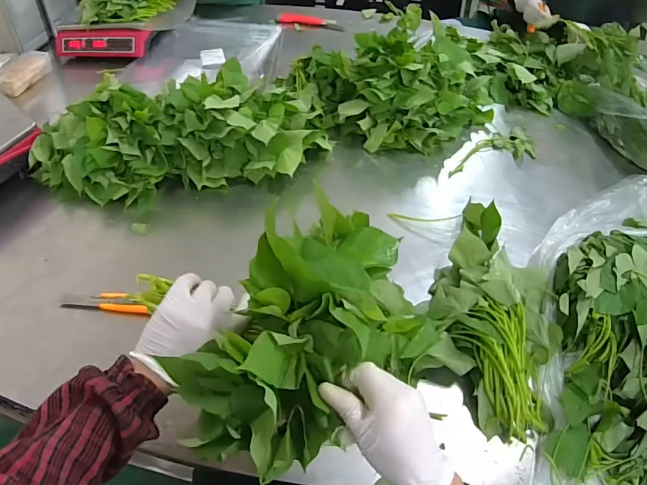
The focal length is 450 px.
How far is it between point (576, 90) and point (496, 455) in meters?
0.906

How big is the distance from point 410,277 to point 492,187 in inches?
11.36

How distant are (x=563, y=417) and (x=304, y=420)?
1.315 feet

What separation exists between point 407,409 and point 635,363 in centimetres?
44.1

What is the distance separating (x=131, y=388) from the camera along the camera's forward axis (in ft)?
1.205

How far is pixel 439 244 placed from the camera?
73.8 centimetres

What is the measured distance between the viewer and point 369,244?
0.458 m

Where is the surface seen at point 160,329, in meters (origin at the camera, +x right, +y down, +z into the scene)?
(-0.148, 0.082, 0.392)

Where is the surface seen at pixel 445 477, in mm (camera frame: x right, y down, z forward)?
(101, 187, 316)

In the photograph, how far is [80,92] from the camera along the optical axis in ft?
3.814

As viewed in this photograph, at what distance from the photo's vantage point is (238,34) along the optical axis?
1171 mm

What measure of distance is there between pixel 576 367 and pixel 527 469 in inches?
6.57

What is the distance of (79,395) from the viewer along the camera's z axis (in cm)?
35.8

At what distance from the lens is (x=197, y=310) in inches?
15.82

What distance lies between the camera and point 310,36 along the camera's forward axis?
3.866 feet

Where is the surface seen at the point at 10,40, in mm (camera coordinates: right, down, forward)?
(-984, -638, 1074)

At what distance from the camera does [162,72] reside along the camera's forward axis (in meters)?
1.052
